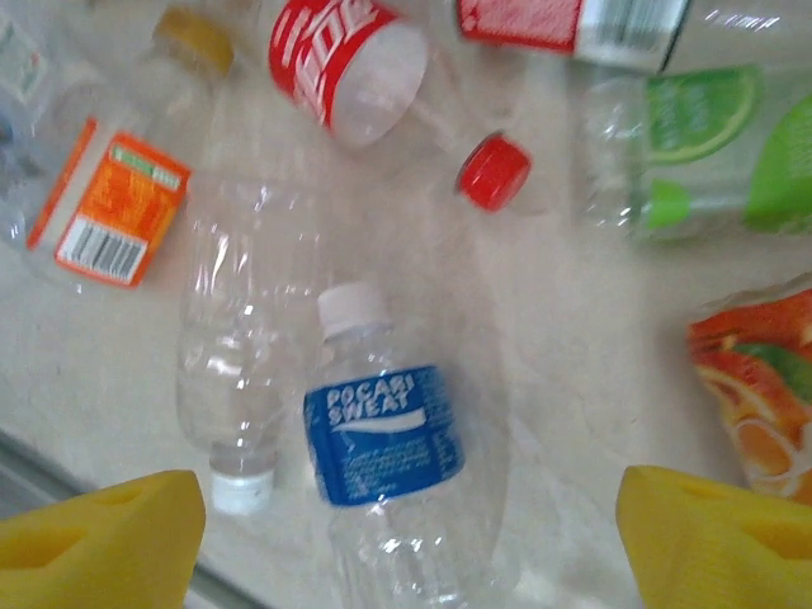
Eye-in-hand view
How do I get my jaws over to the bottle at pixel column 694, row 152? Need all three directions.
a. 9.9 cm left, 4.5 cm down, 10.8 cm forward b. 9.9 cm right, 4.5 cm up, 10.8 cm forward c. 9.9 cm right, 4.5 cm down, 10.8 cm forward d. 9.9 cm left, 4.5 cm up, 10.8 cm forward
b.
